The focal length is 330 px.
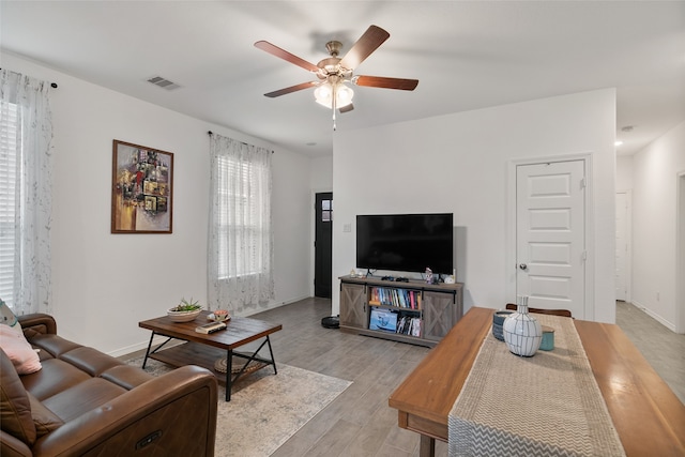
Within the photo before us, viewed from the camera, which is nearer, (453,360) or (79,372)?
(453,360)

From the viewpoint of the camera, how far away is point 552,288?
3477 millimetres

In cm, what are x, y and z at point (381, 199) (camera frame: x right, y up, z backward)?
(53, 39, -445)

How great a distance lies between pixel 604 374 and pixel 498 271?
2.58m

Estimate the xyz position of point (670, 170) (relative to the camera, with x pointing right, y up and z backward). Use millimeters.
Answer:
(4403, 776, -4371)

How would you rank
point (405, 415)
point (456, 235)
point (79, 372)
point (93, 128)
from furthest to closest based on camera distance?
point (456, 235) → point (93, 128) → point (79, 372) → point (405, 415)

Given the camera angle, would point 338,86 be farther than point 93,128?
No

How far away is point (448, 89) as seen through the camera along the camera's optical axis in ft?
10.8

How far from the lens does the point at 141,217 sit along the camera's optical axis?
3.63 metres

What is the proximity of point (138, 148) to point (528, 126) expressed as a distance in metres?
4.30

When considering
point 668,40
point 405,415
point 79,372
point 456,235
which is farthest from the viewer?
point 456,235

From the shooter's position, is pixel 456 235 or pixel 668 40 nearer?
pixel 668 40

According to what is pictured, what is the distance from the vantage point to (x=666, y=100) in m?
3.47

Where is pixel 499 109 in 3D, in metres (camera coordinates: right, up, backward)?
(1.80, 1.36, -3.73)

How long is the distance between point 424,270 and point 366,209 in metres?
1.21

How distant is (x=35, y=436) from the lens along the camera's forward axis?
1.12 metres

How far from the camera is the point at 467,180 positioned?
3.91 meters

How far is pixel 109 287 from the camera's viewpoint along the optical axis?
11.0 feet

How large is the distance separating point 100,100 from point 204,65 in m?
1.32

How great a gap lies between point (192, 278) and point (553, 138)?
454cm

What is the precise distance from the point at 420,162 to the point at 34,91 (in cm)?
390

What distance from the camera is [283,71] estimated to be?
2898 mm

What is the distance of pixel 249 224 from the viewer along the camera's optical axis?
498 centimetres
